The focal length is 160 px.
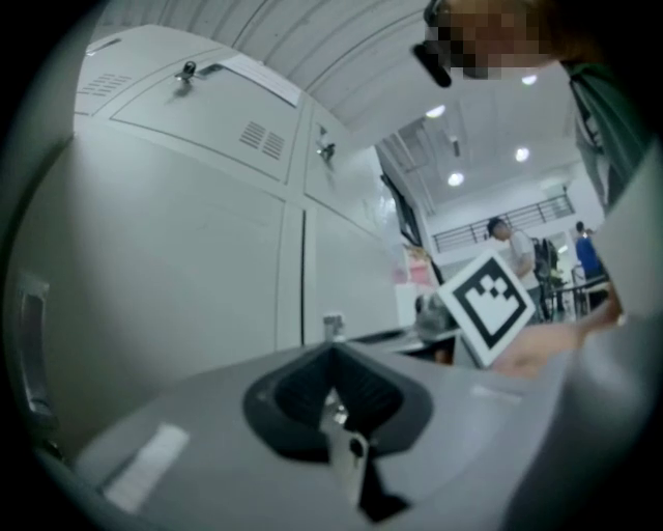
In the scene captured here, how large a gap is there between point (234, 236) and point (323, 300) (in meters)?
0.123

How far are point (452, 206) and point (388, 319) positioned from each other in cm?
700.6

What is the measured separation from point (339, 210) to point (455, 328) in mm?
247

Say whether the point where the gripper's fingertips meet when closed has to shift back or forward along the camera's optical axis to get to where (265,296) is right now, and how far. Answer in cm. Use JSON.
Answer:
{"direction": "forward", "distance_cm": 3.3}

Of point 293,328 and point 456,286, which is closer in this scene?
point 456,286

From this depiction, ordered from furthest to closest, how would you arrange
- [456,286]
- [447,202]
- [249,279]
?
[447,202] → [249,279] → [456,286]

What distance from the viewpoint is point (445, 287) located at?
0.101m

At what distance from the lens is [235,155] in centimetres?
14.7

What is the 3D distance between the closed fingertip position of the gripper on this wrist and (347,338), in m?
0.104

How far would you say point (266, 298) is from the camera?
142 mm

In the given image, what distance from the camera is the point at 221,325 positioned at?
4.21 inches

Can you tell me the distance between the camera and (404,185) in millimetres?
4162

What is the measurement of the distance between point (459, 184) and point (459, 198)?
2.249 ft

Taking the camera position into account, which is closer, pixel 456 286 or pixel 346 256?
pixel 456 286

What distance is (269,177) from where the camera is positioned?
179 mm

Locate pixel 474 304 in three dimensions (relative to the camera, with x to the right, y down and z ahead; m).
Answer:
(0.105, 0.028, 0.090)

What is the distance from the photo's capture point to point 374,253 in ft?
1.099

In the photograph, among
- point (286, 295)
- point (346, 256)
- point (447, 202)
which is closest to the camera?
point (286, 295)

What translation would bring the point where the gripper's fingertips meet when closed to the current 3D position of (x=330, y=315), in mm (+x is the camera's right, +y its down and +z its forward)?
(-10, 10, 83)

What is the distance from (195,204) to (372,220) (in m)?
0.355

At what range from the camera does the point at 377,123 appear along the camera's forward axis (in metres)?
0.988

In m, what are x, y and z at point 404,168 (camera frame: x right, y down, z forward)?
(2.118, -2.866, 3.908)

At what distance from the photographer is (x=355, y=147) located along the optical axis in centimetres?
45.2

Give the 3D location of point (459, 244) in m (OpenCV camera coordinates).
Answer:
(4.665, -0.805, 4.783)

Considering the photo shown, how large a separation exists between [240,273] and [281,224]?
0.249 feet

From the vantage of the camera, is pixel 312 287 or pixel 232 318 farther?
pixel 312 287

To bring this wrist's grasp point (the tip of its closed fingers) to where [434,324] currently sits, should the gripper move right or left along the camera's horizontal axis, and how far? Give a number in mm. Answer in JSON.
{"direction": "right", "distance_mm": 85}
